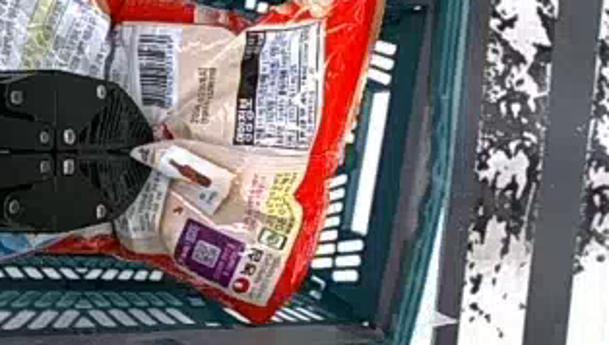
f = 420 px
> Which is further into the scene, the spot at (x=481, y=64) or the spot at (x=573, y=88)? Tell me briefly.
I'd go with the spot at (x=573, y=88).
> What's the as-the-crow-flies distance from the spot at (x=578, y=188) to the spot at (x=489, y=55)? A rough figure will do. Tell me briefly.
Around 0.8 meters, point to point.
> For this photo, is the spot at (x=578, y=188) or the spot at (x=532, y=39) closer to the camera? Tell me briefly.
The spot at (x=532, y=39).
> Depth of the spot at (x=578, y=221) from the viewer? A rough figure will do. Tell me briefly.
Approximately 2.0 meters.
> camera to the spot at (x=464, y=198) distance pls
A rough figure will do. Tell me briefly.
Approximately 1.6 meters.
